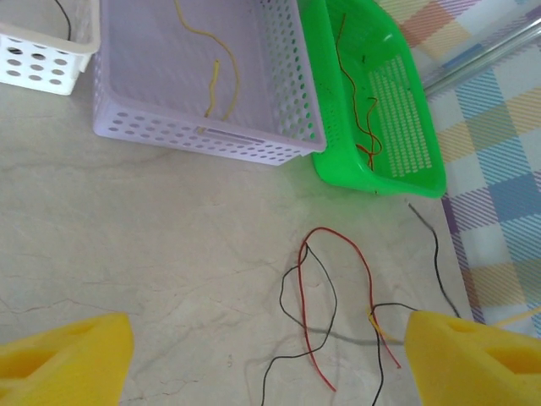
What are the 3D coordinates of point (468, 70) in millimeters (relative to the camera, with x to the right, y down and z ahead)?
(489, -321, 792)

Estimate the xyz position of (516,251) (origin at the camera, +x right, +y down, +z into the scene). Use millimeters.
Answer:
(539, 102, 704)

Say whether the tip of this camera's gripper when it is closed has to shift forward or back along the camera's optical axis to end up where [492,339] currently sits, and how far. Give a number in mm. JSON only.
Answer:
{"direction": "back", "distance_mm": 20}

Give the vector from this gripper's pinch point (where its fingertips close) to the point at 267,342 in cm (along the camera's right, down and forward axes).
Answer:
(0.1, 11.8, 27.4)

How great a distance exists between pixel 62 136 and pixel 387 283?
0.487 meters

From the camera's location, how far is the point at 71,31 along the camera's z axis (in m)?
0.331

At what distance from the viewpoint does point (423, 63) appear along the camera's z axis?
2.613 feet

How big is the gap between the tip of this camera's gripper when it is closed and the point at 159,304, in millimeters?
245

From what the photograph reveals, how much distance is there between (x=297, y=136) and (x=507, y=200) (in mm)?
578

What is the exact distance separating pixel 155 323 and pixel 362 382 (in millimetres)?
292

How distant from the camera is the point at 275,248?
415mm

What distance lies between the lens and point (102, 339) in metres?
0.079

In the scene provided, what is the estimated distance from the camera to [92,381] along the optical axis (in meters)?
0.075

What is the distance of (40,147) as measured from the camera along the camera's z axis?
11.31 inches

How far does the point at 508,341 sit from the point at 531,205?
0.801 metres

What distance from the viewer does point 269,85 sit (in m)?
0.488

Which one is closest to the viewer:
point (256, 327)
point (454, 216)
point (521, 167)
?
point (256, 327)

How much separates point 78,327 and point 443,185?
0.585 meters

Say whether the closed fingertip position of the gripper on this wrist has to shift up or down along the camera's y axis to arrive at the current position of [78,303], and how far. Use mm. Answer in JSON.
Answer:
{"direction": "down", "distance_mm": 46}

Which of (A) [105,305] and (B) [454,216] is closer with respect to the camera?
(A) [105,305]

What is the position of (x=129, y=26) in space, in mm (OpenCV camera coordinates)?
(-157, -204, 379)

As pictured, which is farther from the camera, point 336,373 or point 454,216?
point 454,216

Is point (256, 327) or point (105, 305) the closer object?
point (105, 305)

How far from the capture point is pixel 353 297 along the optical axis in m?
0.475

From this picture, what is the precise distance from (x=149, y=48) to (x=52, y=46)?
6.48 inches

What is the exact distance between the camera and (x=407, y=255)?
0.598 meters

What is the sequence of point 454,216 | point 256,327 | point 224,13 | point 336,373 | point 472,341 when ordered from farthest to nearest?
point 454,216 → point 224,13 → point 336,373 → point 256,327 → point 472,341
